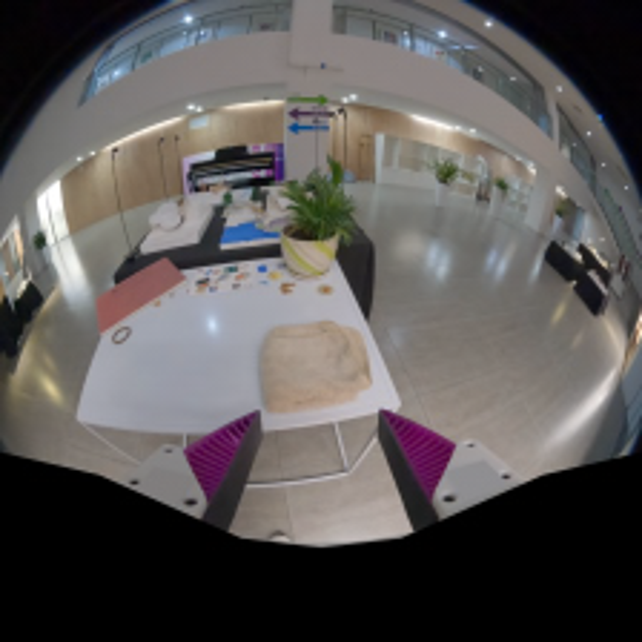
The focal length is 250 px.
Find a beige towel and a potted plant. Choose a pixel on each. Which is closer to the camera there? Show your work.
Beige towel: pixel (319, 362), depth ≈ 52.4 cm
Potted plant: pixel (313, 222), depth ≈ 65.6 cm
Compare the depths: 52.4 < 65.6
Closer to the camera: beige towel
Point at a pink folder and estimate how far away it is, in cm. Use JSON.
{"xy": [136, 293], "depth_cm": 70.4}
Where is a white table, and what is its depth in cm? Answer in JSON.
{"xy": [179, 365], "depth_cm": 52.1}
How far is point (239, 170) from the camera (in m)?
3.18
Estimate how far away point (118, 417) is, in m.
0.39
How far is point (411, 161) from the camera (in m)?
4.97
